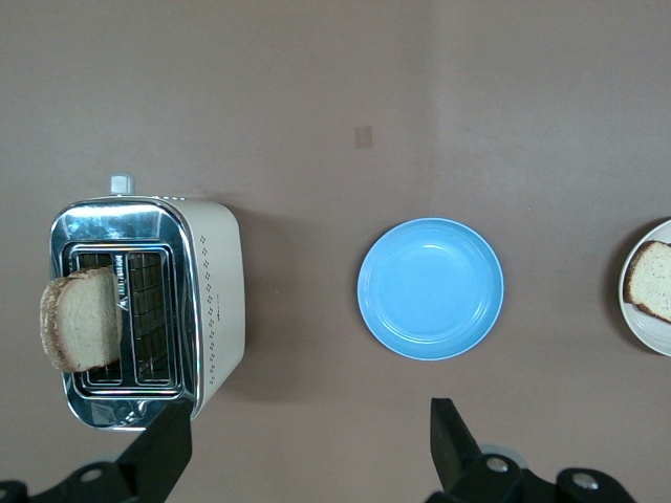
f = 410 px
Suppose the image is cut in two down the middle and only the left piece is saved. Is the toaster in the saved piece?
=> yes
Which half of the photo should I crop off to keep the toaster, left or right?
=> right
